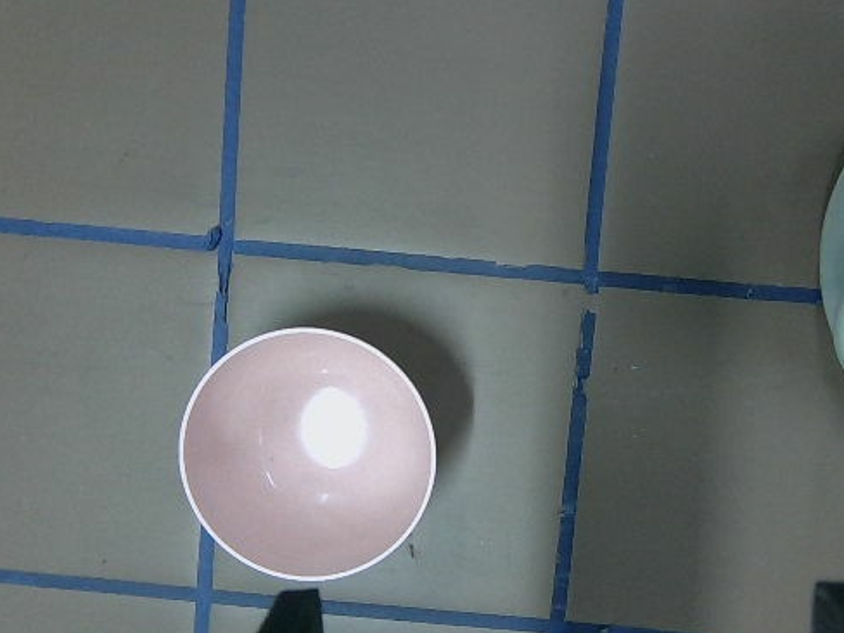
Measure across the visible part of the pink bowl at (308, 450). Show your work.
Real span ≈ 14.7 cm
Opposite edges: (180, 454), (434, 454)
Apparent span = 434 - 180 = 254 px
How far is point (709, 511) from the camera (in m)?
0.535
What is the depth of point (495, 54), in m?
0.511
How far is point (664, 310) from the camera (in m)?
0.524
